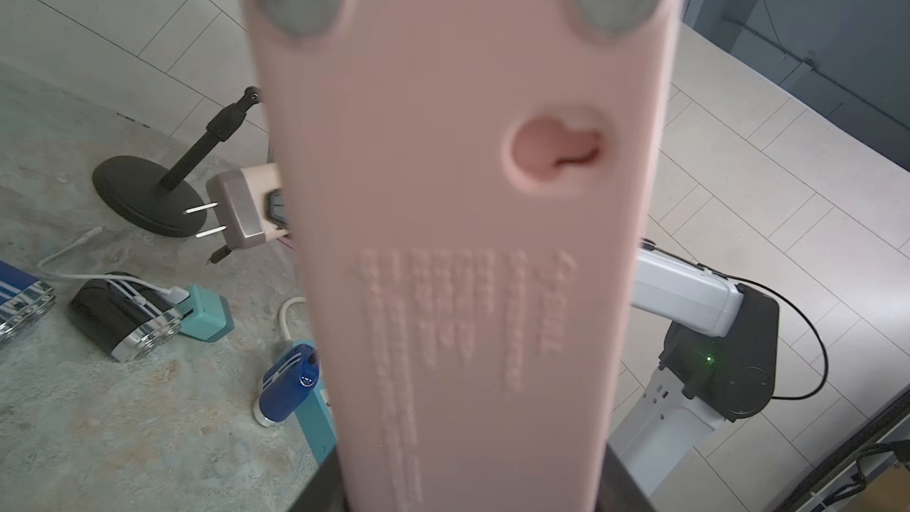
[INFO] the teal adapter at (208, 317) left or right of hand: left
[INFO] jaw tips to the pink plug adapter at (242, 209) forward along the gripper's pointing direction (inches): 5.2
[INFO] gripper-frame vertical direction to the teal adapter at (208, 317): down
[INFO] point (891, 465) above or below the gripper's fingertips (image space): below
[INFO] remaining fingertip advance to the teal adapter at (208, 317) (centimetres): 20.7
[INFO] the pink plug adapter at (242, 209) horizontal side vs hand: left
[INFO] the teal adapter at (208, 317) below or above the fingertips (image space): above
